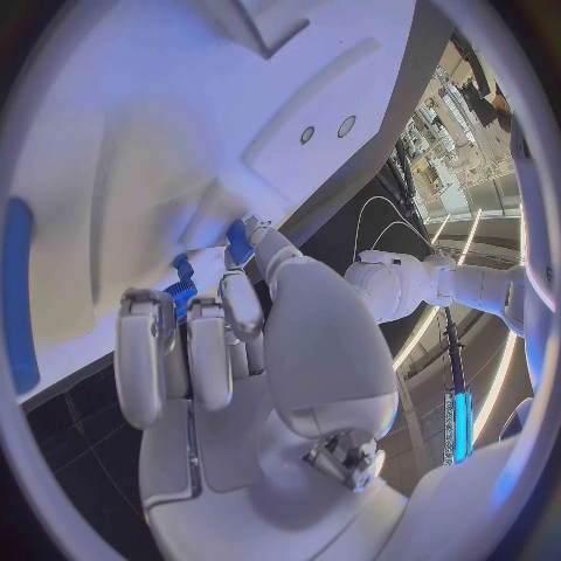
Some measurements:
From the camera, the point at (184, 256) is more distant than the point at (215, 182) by 3.7 cm.
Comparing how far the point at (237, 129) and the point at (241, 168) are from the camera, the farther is the point at (241, 168).
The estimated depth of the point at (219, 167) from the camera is 8.1 cm.
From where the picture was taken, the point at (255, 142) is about 8.1 cm away.
